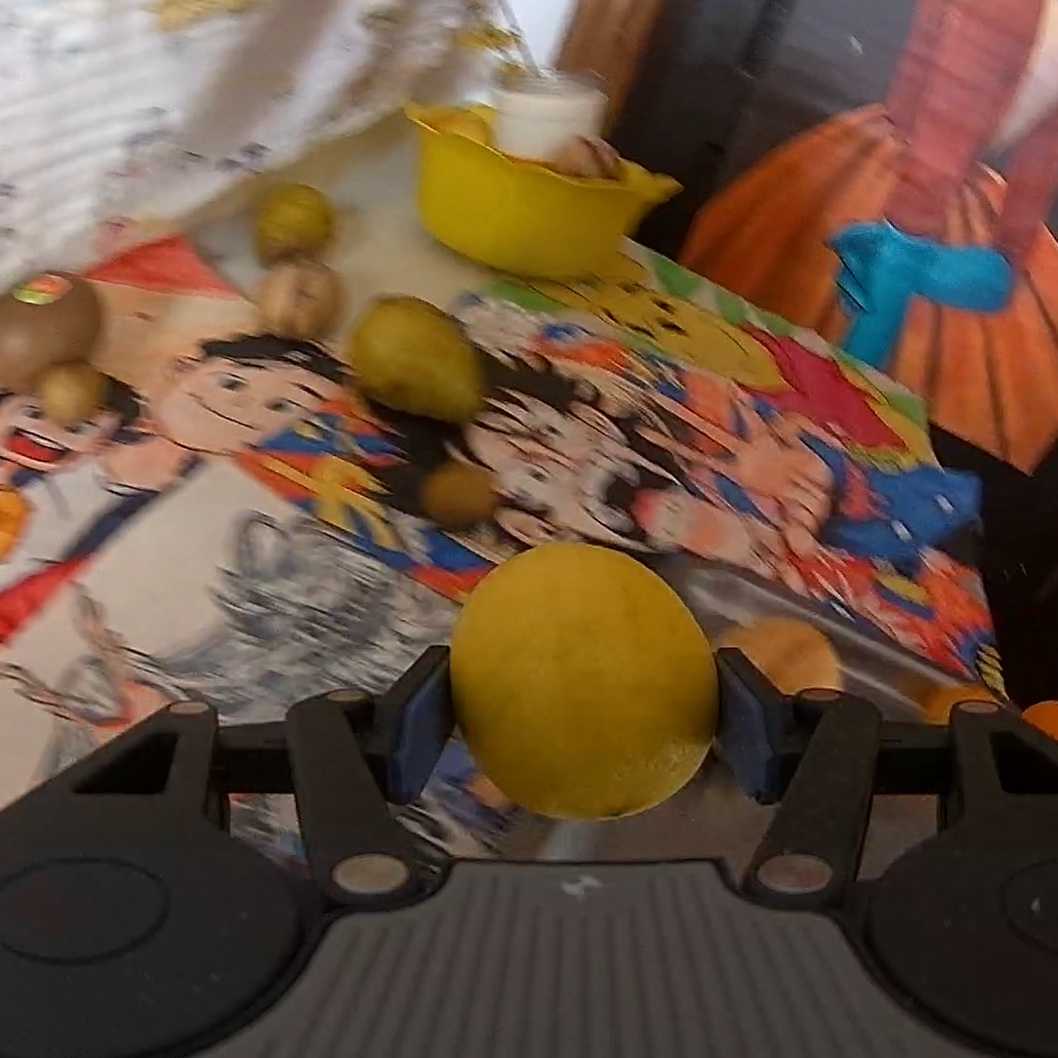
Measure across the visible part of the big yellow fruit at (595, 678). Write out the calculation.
True size ~ 4.8 cm
Opposite edges: (452, 692), (715, 668)
Apparent size = sqrt((715 - 452)**2 + (692 - 668)**2) = 264 px
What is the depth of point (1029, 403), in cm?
86.8
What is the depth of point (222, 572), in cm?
21.7
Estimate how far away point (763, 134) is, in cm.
78.4
